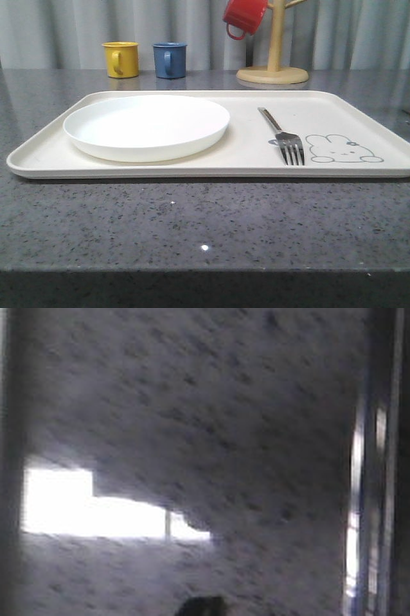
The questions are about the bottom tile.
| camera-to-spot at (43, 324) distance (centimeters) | 20.2 |
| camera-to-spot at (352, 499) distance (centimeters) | 20.4 |
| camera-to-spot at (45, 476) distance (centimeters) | 20.8 |
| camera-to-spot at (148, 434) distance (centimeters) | 20.5 |
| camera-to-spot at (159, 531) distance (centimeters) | 20.8 |
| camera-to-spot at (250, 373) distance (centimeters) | 20.1 |
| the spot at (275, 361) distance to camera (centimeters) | 20.0 |
